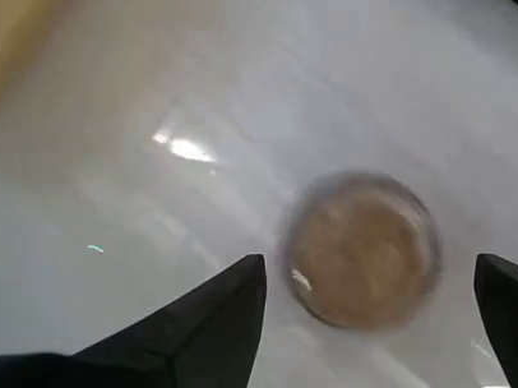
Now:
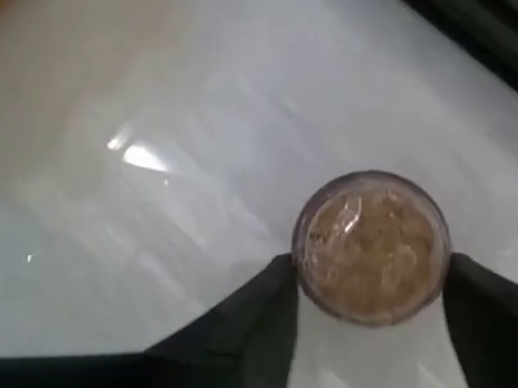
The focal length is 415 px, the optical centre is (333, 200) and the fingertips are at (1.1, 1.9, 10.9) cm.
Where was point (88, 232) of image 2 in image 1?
[143, 223]
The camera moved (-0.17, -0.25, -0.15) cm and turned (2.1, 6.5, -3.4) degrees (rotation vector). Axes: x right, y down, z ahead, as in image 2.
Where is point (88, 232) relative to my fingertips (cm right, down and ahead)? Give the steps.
Same point in image 1: (143, 223)
Lens distortion: small
Corrected for the turn = (143, 223) rotated by (-2.1, -6.5, 3.4) degrees = (81, 227)
Parallax in x = 81 - 88 = -7 px, too small to triangulate
Depth: about 16.0 cm
Right of the camera = (x - centre x) * depth / focal length = (88 - 333) * 16.0 / 415 = -9.4 cm
Down from the camera = (y - centre y) * depth / focal length = (232 - 200) * 16.0 / 415 = 1.2 cm
Offset = (right, down, depth) - fingertips = (-9.4, 1.2, 16.0) - (1.1, 1.9, 10.9) = (-10.5, -0.7, 5.1) cm
Between the fingers? no
